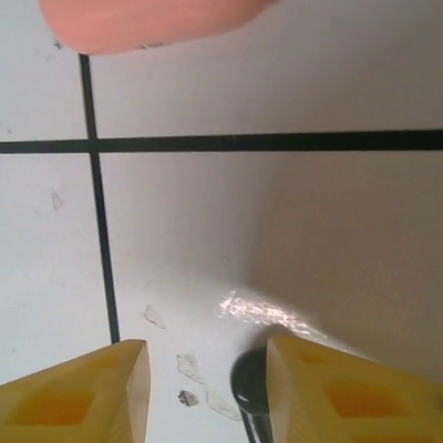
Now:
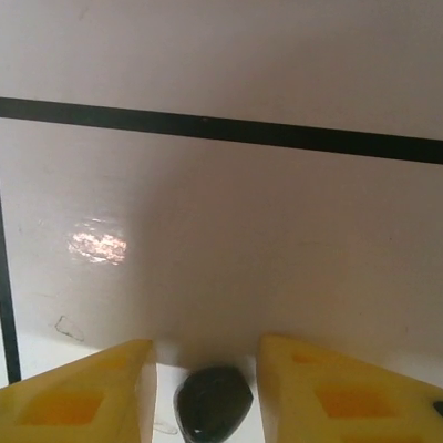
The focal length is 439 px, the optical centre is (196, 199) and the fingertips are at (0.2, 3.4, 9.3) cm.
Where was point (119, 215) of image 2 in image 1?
[184, 219]
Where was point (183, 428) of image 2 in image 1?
[237, 398]
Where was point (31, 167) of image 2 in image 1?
[125, 187]
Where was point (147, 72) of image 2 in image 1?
[196, 108]
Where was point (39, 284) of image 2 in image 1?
[132, 279]
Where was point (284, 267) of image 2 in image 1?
[313, 256]
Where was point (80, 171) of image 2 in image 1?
[156, 186]
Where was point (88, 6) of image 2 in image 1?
[153, 69]
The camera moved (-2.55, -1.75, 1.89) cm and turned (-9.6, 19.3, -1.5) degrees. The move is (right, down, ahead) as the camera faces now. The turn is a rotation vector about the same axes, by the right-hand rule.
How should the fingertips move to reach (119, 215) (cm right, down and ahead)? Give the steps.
Match in image 1: (184, 219)
Lens distortion: small
With the camera's turn undone = (184, 219) rotated by (9.6, -19.3, 1.5) degrees = (28, 141)
Parallax in x = 28 − 119 = -91 px
Pixels from centre = 28 − 196 = -168 px
Depth = (focal length × move right − pixels from centre × move ahead) / parallax = (439 × (-2.55) − (-168) × 1.89) / (-91) = (-1119.45 − (-317.52)) / (-91) = -801.93 / (-91) = 8.8 cm
Right of the camera = (x − centre x) × depth / focal length = (119 − 196) × 8.8 / 439 = -1.5 cm
Down from the camera = (y − centre y) × depth / focal length = (215 − 199) × 8.8 / 439 = 0.3 cm
From the fingertips = (right, down, depth) − fingertips = (-1.5, 0.3, 8.8) − (0.2, 3.4, 9.3) = (-1.7, -3.1, -0.5) cm
If I closed now, would that point be between the fingertips? no
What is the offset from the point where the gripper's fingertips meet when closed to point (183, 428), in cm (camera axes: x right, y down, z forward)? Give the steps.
Match in image 1: (237, 398)
Lens distortion: small
With the camera's turn undone = (237, 398) rotated by (9.6, -19.3, 1.5) degrees = (84, 317)
Parallax in y = 317 − 428 = -111 px
Pixels from centre = 317 − 199 = 118 px
Depth = (focal length × move down − pixels from centre × move ahead) / parallax = (439 × (-1.75) − 118 × 1.89) / (-111) = (-768.25 − 223.02) / (-111) = -991.27 / (-111) = 8.9 cm
Right of the camera = (x − centre x) × depth / focal length = (183 − 196) × 8.9 / 439 = -0.3 cm
Down from the camera = (y − centre y) × depth / focal length = (428 − 199) × 8.9 / 439 = 4.6 cm
From the fingertips = (right, down, depth) − fingertips = (-0.3, 4.6, 8.9) − (0.2, 3.4, 9.3) = (-0.5, 1.2, -0.4) cm
If I closed now, would that point be between the fingertips? yes
